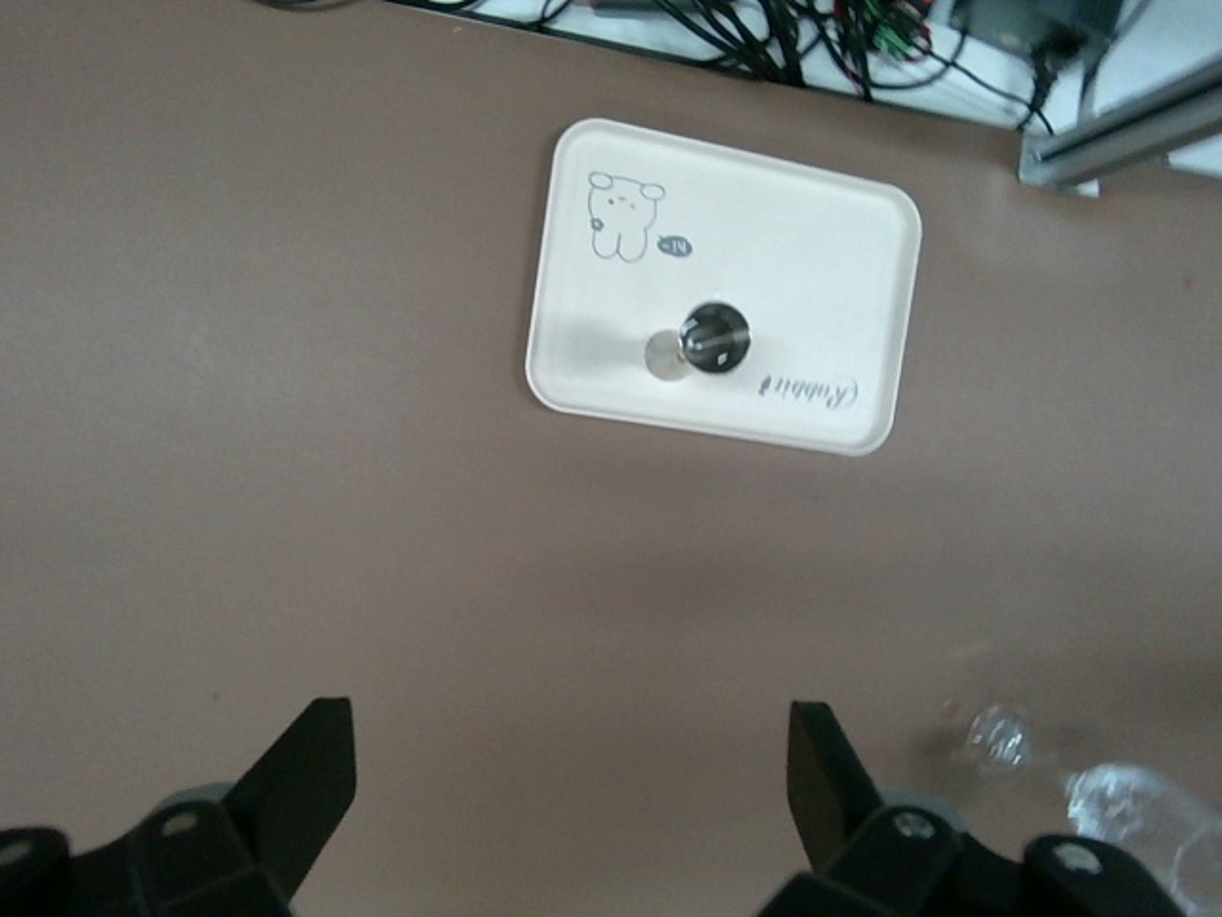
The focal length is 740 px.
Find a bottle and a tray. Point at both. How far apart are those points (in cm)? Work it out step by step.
Bottle: at (718, 339), depth ≈ 46.4 cm
Tray: at (802, 213), depth ≈ 59.5 cm
Offset across the image ≈ 15.1 cm
Depth offset = 59.5 − 46.4 = 13.1 cm
Total distance = √(offset across the image² + depth offset²) = √(15.1² + 13.1²) = 20.0 cm
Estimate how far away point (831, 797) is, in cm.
11.8
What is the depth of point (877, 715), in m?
0.645
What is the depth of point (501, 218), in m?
0.551
